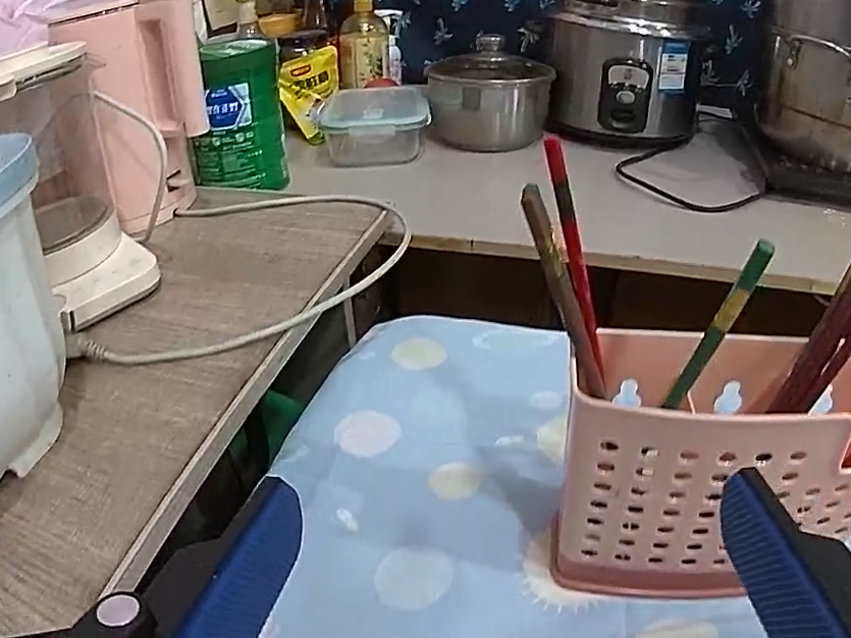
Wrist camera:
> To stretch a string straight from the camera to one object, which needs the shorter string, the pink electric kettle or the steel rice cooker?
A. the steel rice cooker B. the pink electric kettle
B
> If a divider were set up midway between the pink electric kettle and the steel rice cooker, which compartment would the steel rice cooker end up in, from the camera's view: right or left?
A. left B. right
B
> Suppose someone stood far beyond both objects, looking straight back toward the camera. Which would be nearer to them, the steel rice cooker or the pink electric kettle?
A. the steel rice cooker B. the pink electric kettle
A
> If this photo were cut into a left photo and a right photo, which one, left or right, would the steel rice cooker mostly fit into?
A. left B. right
B
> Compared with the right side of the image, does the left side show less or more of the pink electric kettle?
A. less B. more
B
